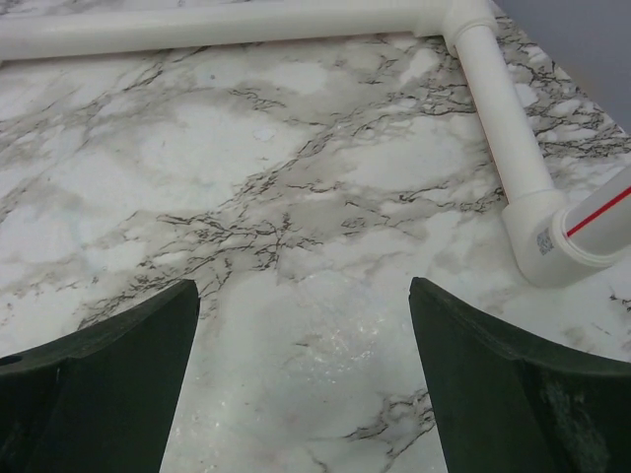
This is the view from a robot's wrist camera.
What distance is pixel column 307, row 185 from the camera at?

Approximately 23.9 centimeters.

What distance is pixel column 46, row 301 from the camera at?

Approximately 21.1 centimeters.

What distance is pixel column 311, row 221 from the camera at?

Approximately 23.0 centimeters.

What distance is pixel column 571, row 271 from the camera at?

Approximately 18.2 centimeters.

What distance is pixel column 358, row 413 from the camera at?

Approximately 18.9 centimeters.

